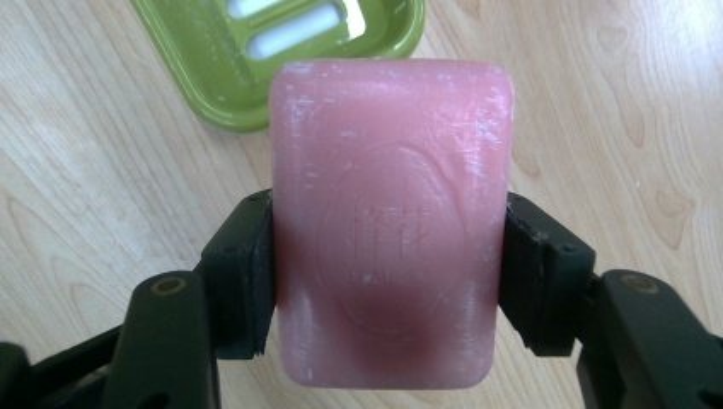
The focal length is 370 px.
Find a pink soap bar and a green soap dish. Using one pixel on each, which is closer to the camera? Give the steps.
Pink soap bar: pixel (393, 128), depth ≈ 7.3 cm
Green soap dish: pixel (227, 40), depth ≈ 15.1 cm
Depths: 7.3 < 15.1
Closer to the camera: pink soap bar
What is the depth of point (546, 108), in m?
0.177
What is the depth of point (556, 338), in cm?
7.6
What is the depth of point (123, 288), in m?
0.174
